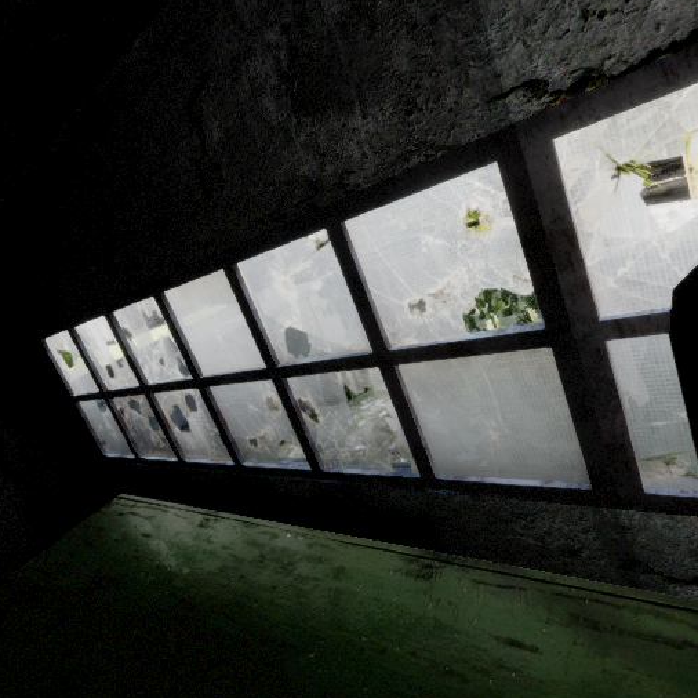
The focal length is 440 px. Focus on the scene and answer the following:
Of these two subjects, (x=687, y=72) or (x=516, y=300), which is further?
(x=516, y=300)

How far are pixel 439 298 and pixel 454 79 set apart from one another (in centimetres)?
1920

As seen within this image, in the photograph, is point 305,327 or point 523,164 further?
point 305,327

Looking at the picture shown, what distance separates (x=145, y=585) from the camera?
3419 millimetres

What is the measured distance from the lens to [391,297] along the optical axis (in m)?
16.6

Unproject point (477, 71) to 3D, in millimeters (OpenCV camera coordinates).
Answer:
(687, -1493, 2264)

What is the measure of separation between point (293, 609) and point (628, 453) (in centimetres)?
224

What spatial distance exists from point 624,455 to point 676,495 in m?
0.36

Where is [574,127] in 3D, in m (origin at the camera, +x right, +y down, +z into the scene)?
(1.15, -1.14, 2.19)

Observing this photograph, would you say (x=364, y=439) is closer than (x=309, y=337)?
Yes

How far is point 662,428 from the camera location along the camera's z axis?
24.8 feet

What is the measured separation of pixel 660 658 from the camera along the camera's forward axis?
1782 mm

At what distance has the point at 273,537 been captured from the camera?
338 centimetres

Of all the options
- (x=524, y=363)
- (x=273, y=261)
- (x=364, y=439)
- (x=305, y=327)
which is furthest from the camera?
(x=273, y=261)

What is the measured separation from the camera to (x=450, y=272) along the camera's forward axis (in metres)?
22.4

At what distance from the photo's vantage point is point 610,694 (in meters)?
1.74

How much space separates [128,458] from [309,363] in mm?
4883

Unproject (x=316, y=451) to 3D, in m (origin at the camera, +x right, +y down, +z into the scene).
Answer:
(-0.34, 1.03, 4.58)

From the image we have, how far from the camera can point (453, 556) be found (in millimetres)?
2594

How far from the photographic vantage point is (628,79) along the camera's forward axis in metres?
2.00

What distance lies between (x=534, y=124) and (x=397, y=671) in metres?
2.76

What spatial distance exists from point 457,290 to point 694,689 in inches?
793

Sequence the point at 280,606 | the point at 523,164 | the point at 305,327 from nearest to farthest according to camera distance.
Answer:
the point at 523,164 < the point at 280,606 < the point at 305,327
